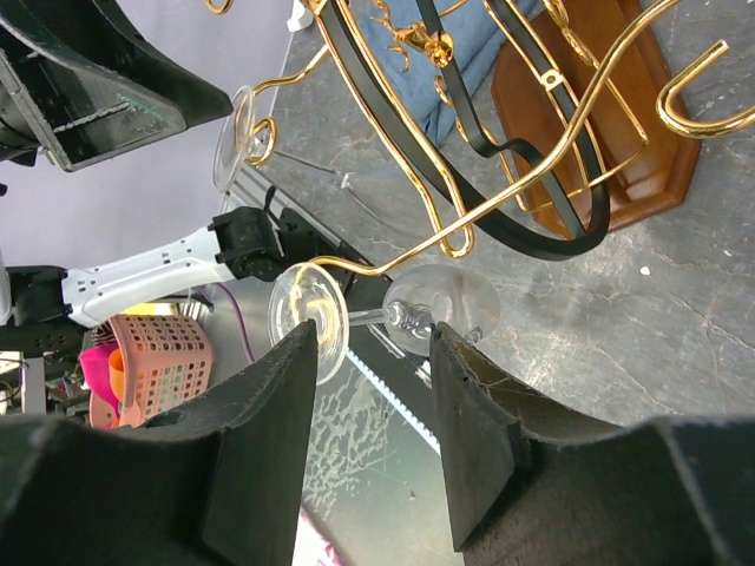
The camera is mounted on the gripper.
The blue cloth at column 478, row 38 lies roughly 41 centimeters from the fingertips.
